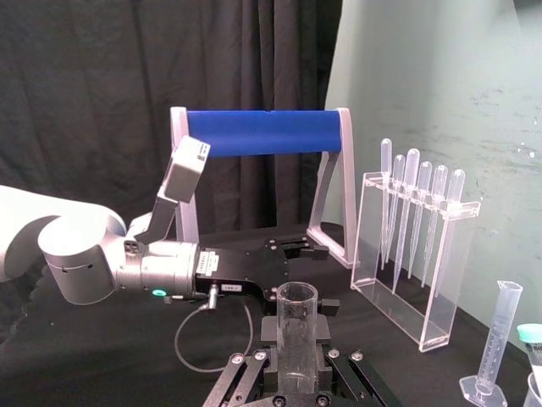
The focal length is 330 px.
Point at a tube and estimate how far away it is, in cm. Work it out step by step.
Position in the image: (296, 297)
Endpoints: (277, 337), (315, 337)
Size in the image = 315 − 277 = 38 px
Real size ≈ 1.6 cm
Distance = focal length × real size / size in the image = 330 × 1.6 / 38 = 13.9 cm
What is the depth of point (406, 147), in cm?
97.3
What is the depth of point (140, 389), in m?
0.35
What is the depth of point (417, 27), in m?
0.88
